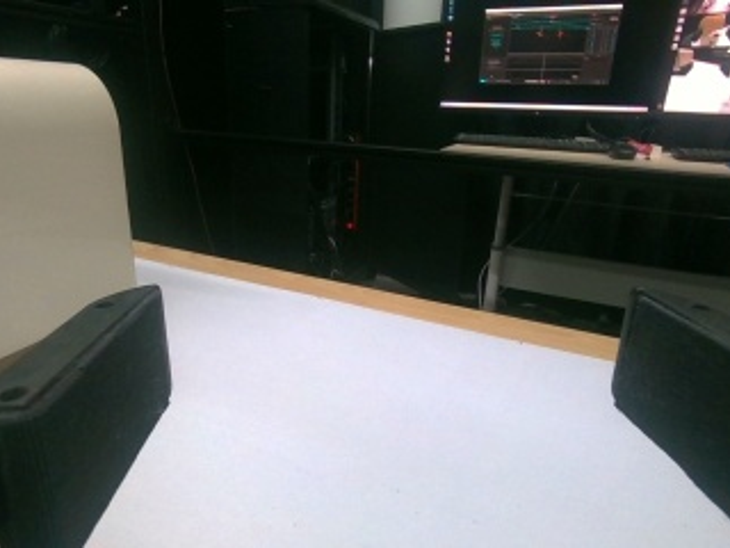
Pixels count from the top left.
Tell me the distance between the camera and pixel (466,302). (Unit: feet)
6.9
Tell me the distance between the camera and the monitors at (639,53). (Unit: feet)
4.8
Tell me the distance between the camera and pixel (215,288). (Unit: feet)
1.7
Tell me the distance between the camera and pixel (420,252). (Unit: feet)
7.1
